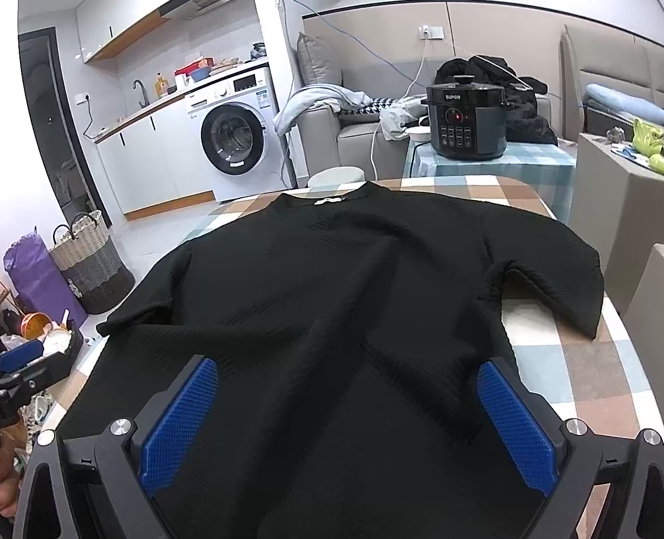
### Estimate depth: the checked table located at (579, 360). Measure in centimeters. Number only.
20.6

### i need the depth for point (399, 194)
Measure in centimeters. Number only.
55.3

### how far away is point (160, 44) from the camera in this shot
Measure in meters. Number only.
2.299

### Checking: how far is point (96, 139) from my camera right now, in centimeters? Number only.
243.2

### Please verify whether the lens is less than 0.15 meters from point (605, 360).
No.

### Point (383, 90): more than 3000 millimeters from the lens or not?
No.

